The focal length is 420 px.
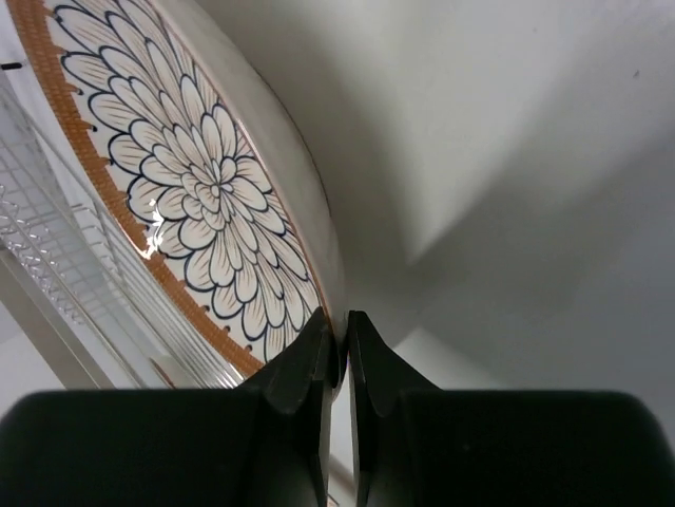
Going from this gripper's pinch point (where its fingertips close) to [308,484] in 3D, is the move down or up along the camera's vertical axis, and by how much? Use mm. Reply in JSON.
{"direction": "down", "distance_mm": 23}

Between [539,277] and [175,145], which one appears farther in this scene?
[175,145]

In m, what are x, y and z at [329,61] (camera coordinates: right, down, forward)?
(-0.004, -0.052, 0.109)

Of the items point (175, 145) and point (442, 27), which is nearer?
point (442, 27)

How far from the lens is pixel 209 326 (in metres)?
0.236

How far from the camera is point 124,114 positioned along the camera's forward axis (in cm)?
19.5

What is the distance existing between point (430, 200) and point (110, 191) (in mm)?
197

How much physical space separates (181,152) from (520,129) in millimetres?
154

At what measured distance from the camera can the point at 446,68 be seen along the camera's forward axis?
0.287 feet

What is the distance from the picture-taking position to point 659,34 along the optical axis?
0.201 feet

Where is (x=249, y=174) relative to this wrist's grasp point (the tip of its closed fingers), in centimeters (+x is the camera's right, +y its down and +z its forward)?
(-3.3, -5.3, 0.8)

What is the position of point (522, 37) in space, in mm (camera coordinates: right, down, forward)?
(32, -40, 74)

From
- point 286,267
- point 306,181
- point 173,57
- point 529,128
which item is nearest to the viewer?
point 529,128

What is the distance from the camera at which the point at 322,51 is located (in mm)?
109

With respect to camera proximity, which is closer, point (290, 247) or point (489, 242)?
point (489, 242)

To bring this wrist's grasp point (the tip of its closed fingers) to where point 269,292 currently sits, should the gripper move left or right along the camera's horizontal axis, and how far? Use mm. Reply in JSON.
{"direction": "left", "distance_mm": 34}

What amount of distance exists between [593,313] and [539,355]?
0.077 ft

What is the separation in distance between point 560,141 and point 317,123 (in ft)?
0.231

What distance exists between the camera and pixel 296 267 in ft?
0.569

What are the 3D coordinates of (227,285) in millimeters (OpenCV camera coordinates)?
(-63, 14, 222)

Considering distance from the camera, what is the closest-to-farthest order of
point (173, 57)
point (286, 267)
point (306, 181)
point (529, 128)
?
1. point (529, 128)
2. point (306, 181)
3. point (173, 57)
4. point (286, 267)

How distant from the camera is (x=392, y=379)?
0.084 m

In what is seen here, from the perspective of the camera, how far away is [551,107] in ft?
0.253

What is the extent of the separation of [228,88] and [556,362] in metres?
0.106

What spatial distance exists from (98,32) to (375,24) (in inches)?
5.23

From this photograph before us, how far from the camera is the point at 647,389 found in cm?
9.5

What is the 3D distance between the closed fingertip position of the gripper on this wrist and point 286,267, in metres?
0.043
